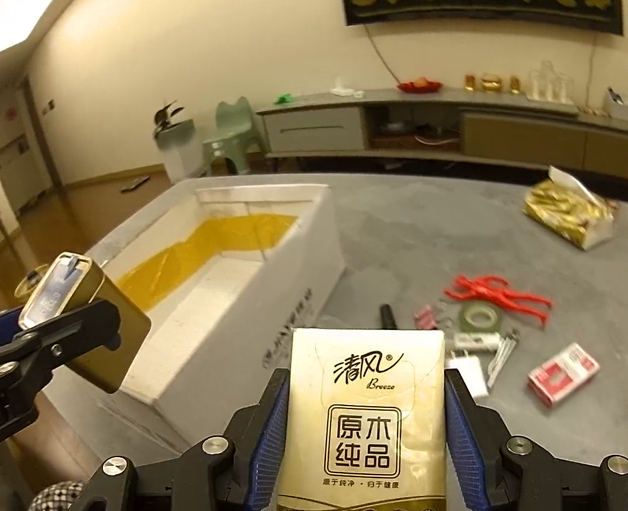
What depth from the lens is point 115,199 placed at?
9.477 ft

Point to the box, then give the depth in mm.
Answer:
(288,285), 335 mm

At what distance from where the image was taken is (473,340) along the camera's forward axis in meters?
0.313

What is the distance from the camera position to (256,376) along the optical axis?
0.297 meters

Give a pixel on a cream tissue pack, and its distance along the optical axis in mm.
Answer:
(365, 433), 95 mm

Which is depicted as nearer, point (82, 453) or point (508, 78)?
point (82, 453)

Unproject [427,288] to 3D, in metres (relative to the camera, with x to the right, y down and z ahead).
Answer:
(0.136, 0.039, 0.407)

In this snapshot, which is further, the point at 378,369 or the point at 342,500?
the point at 378,369

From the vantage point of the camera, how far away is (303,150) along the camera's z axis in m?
1.950

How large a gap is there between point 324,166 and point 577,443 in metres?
2.078

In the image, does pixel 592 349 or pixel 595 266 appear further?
pixel 595 266

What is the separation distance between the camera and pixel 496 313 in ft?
1.099

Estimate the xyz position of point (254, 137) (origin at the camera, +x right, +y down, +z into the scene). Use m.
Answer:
(-0.413, -0.793, 2.279)

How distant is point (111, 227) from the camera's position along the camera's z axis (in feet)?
7.510

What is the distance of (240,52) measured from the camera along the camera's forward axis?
208.2cm

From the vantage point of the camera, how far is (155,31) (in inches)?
89.27

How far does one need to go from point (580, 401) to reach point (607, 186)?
161.5 cm

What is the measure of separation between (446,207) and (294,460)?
537 millimetres

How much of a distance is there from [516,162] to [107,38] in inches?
143.05

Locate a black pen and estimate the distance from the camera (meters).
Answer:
(388, 316), 0.367 meters
